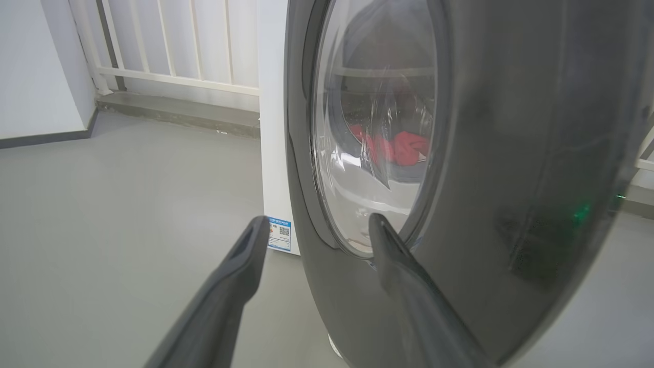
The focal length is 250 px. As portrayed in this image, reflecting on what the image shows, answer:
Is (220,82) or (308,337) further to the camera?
(220,82)

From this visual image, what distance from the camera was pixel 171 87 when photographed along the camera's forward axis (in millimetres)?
1196

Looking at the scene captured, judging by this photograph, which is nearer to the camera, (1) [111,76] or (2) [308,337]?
(2) [308,337]

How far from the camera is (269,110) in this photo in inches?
18.42

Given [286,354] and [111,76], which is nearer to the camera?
[286,354]

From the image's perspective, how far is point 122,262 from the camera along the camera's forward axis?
0.563m

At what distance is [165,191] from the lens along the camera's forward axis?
0.783 metres

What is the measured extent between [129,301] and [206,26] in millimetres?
1055

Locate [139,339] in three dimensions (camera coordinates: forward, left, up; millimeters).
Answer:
(452, 353, -268)

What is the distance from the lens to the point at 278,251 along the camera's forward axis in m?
0.689

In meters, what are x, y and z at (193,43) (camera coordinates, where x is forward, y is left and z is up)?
(1.043, 0.574, 0.658)

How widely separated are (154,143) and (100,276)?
0.651 m

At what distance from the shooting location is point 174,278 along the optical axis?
0.560 metres

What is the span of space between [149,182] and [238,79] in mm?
592

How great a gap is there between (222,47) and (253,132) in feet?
1.212

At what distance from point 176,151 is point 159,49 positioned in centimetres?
50.3

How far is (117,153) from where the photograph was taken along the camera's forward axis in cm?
90.5

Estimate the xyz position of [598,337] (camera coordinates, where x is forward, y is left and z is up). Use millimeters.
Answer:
(651, -760, -396)

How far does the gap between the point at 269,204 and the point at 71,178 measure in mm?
712

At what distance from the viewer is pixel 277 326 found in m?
0.528

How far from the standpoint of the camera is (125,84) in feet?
3.981
